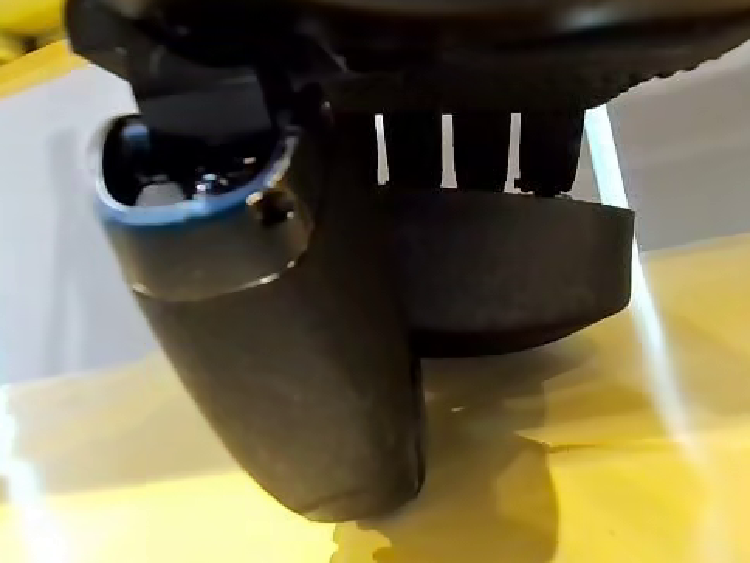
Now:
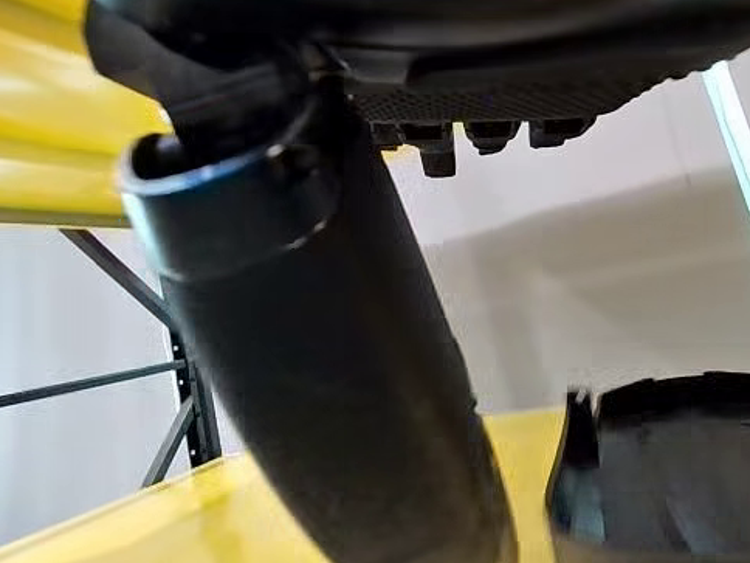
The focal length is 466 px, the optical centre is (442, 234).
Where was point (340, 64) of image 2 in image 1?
on the gripper
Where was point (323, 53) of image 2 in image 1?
on the gripper
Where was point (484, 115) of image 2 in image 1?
on the gripper
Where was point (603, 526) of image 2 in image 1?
hidden
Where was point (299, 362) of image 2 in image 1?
on the gripper
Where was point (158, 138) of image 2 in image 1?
on the gripper
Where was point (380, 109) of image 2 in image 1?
on the gripper
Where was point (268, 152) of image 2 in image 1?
moved
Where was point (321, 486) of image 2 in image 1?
on the gripper
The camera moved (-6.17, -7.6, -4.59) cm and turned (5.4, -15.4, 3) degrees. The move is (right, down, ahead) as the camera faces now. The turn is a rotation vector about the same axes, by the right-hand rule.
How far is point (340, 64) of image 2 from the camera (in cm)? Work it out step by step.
Match in image 1: it moves with the camera, so can't triangulate
Depth by eye ≈ 6.6 cm
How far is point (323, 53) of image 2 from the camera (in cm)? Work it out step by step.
Match in image 1: it moves with the camera, so can't triangulate
Depth by eye ≈ 6.4 cm
